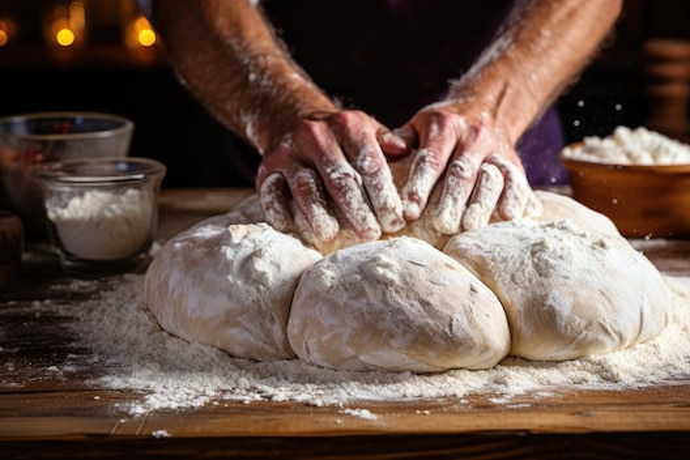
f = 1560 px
(1) how long is the bread dough at [408, 290] actually, not in the image
[m]
Solution: 0.41 metres
(2) Measured side to side, is the clear glass bowl at [101, 212] larger than 0.064 metres?
Solution: yep
(3) Between the clear glass bowl at [101, 212] and the bread dough at [408, 290], how far is it? [m]
Solution: 0.38 metres
(4) Looking at this picture, how long is the ball of dough at [566, 288]? [m]
Solution: 0.19 metres
